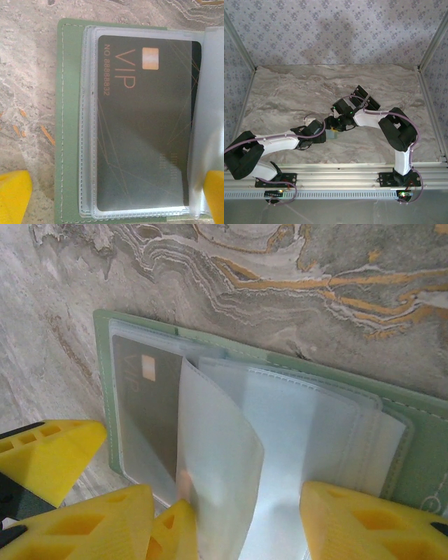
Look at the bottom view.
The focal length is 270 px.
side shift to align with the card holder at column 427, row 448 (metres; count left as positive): -0.051
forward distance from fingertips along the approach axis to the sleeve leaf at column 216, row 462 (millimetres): 17
